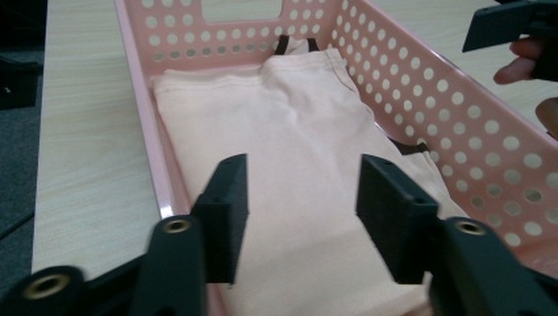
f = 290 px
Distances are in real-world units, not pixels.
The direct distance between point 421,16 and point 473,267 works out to 550 mm.
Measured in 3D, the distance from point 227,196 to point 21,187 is 1188 mm.
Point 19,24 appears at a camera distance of 1258 mm.
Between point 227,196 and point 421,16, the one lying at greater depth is point 421,16.
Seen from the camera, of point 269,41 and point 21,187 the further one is point 21,187.
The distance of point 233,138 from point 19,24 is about 1618 mm.
